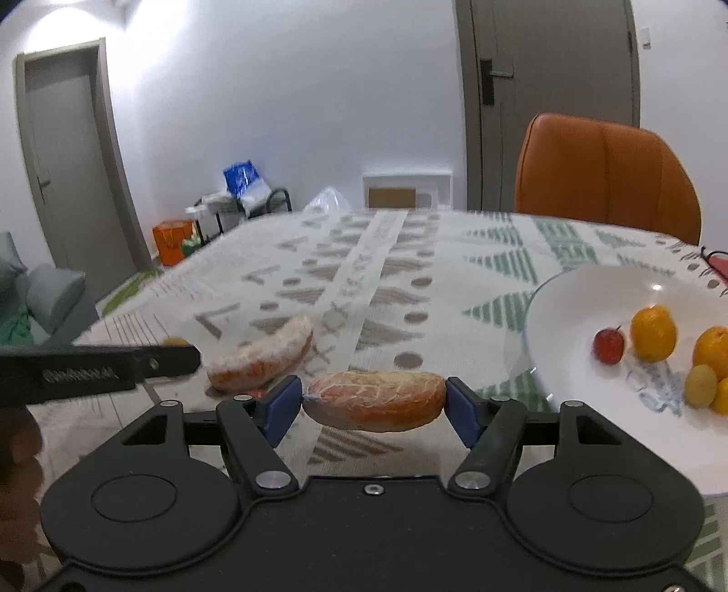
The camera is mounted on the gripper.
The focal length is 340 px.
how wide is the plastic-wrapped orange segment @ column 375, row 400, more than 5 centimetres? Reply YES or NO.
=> NO
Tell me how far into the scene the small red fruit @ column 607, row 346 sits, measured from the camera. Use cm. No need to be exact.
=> Approximately 18 centimetres.
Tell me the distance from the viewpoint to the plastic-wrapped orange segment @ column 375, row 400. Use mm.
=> Its depth is about 120 millimetres.
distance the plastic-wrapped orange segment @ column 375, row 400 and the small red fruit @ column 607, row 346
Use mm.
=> Best guess: 164 millimetres.
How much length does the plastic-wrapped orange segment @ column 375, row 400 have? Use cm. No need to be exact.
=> 5 centimetres, roughly.
